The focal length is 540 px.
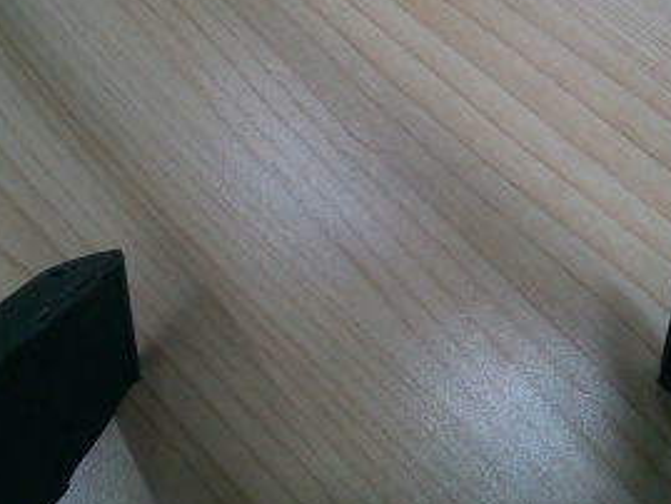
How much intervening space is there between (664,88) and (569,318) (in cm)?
6.4

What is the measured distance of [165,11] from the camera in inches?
5.36

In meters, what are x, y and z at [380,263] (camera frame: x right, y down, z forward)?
(0.009, 0.002, 0.105)

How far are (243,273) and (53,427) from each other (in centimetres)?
4.5

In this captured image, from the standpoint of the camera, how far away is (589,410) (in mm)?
93

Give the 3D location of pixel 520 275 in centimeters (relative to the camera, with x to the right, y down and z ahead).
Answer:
(3.6, 0.5, 10.3)

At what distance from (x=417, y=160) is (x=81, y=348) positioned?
2.92 inches

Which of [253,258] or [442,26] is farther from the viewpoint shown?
[442,26]

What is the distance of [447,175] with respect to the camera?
113mm

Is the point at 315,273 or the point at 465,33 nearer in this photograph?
the point at 315,273

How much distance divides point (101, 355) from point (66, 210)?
0.05m

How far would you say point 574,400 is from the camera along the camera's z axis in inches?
3.67

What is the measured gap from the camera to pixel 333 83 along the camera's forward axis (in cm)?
12.5

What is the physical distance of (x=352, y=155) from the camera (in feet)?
0.38

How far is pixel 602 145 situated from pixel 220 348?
9.0 cm

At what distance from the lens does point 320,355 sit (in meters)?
0.10

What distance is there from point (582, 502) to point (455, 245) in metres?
0.05

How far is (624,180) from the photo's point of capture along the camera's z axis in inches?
4.40

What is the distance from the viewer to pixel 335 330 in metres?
0.10

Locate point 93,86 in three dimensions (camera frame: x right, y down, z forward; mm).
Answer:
(-56, -39, 126)
